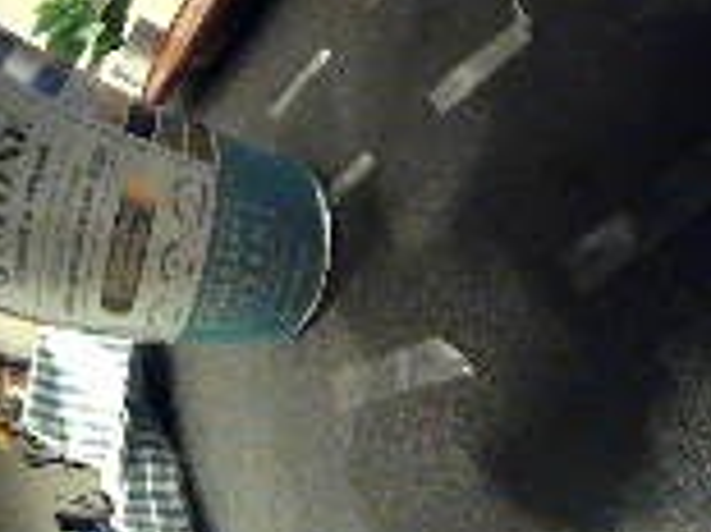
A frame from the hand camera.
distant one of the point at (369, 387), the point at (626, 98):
the point at (369, 387)
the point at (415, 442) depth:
9.3 centimeters
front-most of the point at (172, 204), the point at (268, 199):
the point at (172, 204)
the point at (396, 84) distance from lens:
10.9 centimeters
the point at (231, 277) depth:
9.7 centimeters
